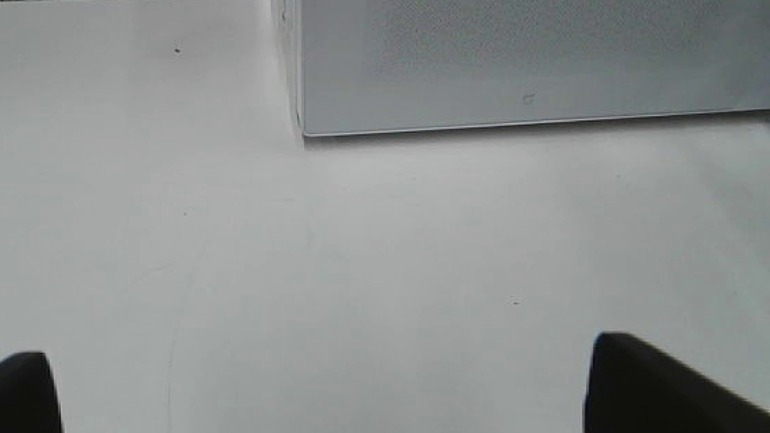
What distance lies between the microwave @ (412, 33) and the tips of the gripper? The microwave @ (412, 33) is 38.5 centimeters away.
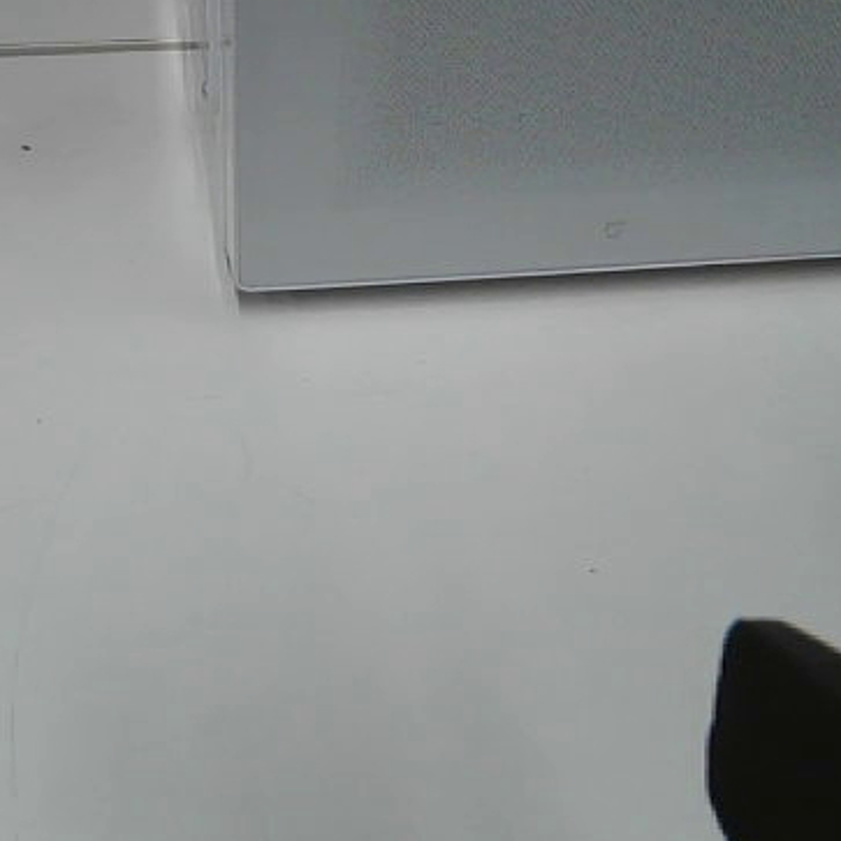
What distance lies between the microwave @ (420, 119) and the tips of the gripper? The microwave @ (420, 119) is 38.5 centimeters away.
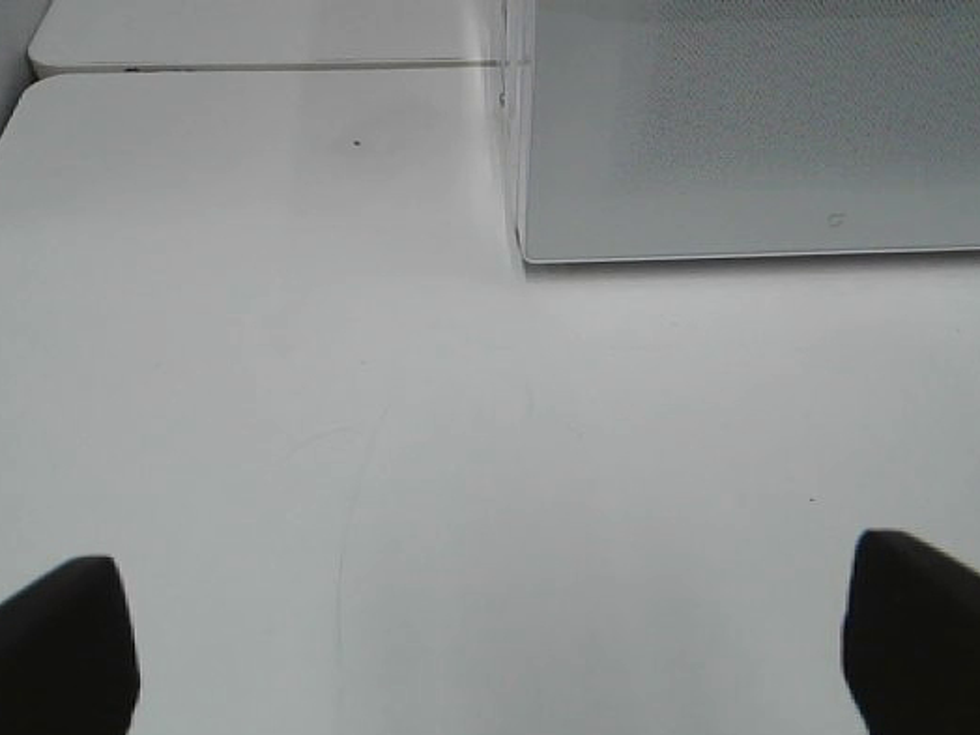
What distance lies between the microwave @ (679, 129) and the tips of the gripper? The microwave @ (679, 129) is 41.1 centimeters away.
